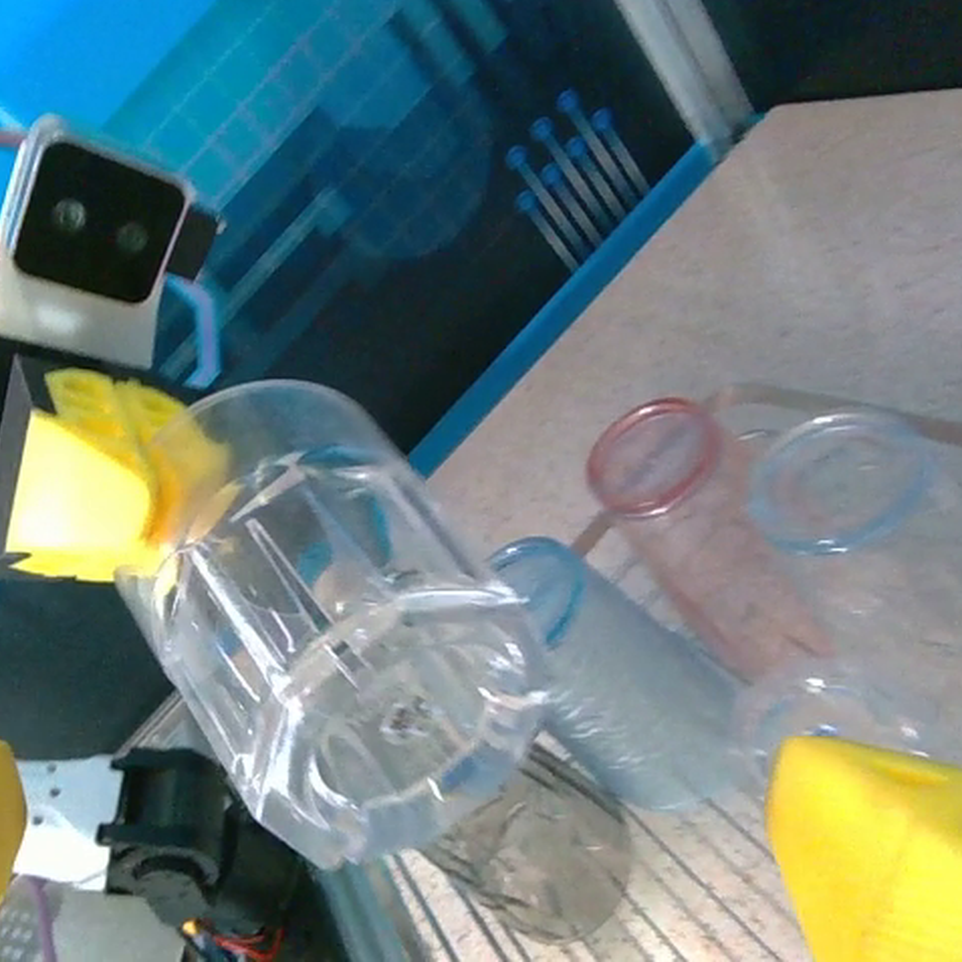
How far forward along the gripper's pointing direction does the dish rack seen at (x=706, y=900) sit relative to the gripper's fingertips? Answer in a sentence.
The dish rack is 18 cm ahead.
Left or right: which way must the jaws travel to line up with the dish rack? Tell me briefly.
Should be right.
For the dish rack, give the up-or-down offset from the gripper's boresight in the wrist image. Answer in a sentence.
Nudge it 27 cm down.
